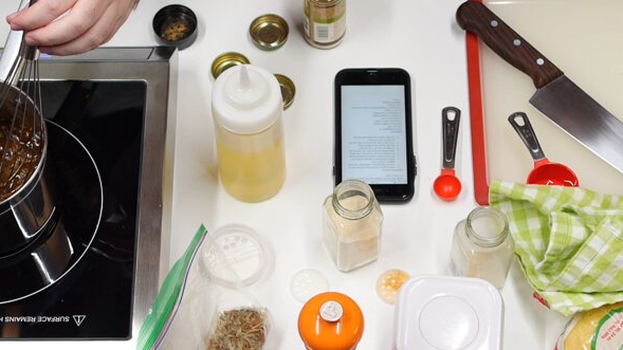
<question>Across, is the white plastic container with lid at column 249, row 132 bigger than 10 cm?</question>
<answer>nope</answer>
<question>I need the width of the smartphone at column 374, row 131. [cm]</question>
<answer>about 6.8 cm</answer>
